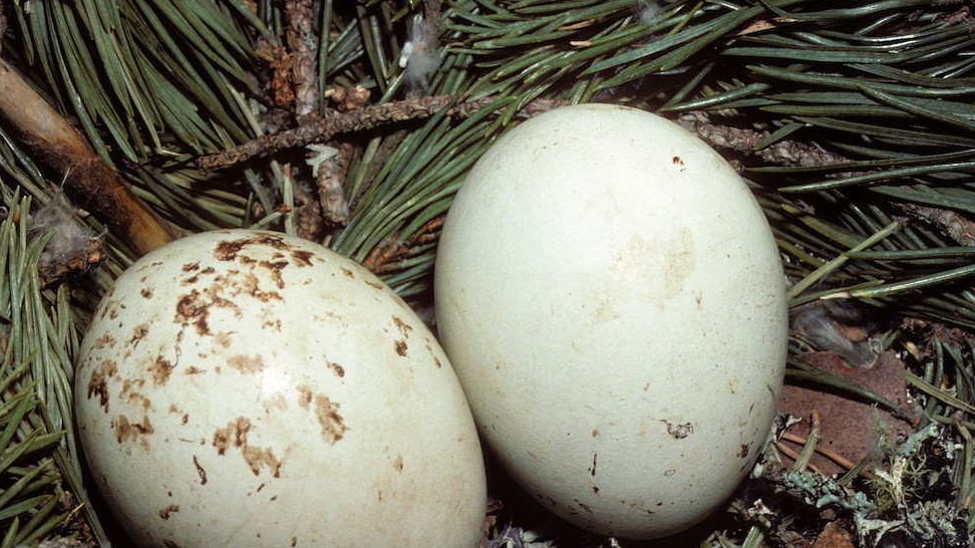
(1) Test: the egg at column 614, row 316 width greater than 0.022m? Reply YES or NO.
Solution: YES
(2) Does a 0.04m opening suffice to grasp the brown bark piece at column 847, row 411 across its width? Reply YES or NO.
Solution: YES
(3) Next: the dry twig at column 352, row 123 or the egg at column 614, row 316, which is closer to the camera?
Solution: Looks like the egg.
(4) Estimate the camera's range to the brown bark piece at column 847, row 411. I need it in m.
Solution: Maybe 0.189m.
